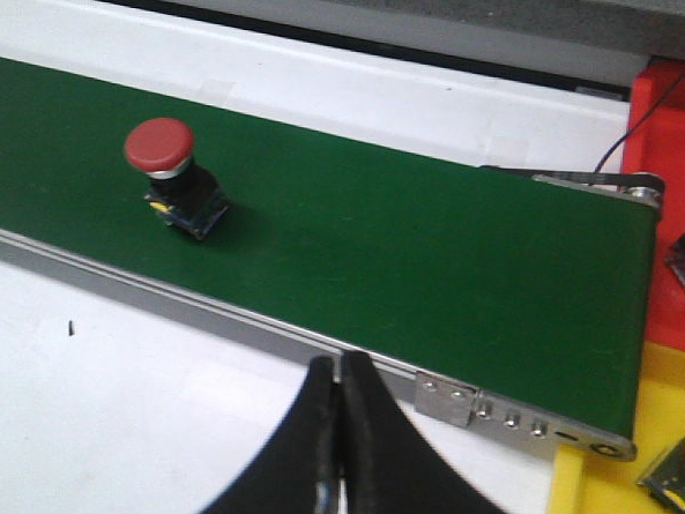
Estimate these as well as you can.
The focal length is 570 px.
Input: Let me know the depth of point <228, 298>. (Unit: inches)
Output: about 13.6 in
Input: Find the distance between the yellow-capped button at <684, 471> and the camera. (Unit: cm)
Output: about 29.7 cm
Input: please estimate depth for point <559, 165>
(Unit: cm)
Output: about 46.2 cm
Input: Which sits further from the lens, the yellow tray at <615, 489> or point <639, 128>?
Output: point <639, 128>
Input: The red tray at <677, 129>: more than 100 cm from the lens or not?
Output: no
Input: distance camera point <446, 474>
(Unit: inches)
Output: about 2.9 in
